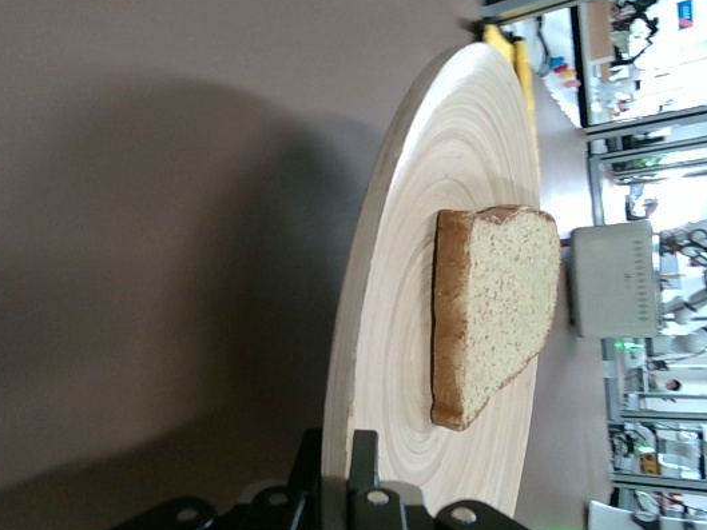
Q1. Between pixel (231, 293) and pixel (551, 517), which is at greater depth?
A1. Pixel (551, 517).

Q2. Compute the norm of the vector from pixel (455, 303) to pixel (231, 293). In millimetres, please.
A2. 107 millimetres.

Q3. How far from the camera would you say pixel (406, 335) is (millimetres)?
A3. 236 millimetres.

